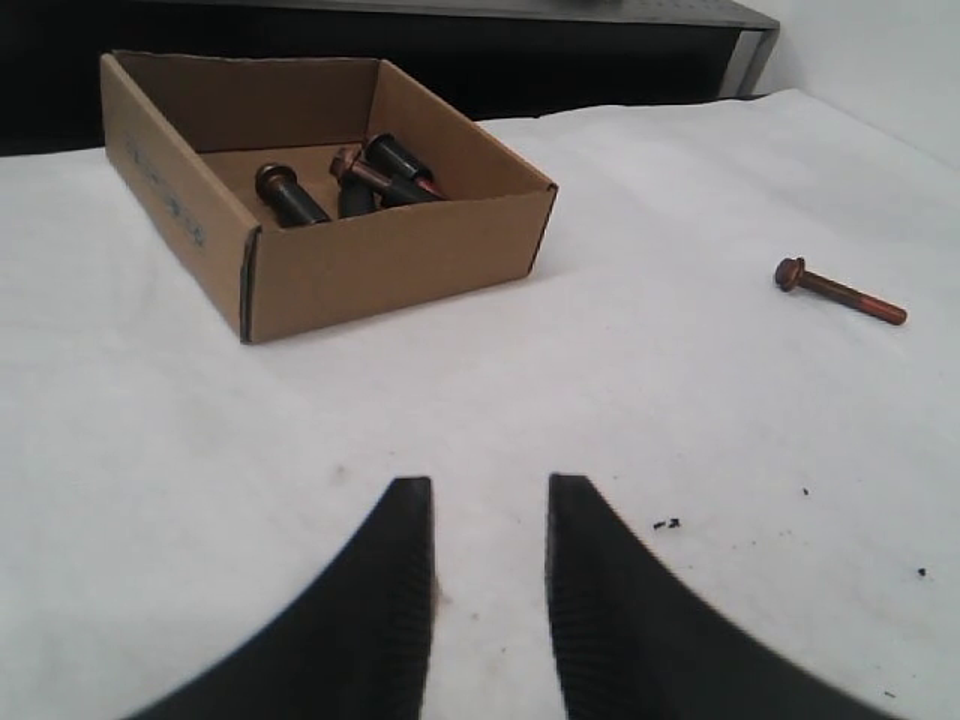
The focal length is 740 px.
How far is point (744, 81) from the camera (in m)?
0.80
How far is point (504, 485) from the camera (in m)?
0.25
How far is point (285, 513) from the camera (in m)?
0.22
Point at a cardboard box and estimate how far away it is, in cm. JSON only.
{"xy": [191, 123], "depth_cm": 37.1}
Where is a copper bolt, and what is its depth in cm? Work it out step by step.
Pixel: (791, 270)
Edges: (777, 270), (901, 307)
Apparent span = √((901 - 777)² + (307 - 270)²) = 129 px
True span ≈ 6.9 cm
Depth = focal length · true span / apparent span = 740 · 6.9 / 129 = 39.6 cm
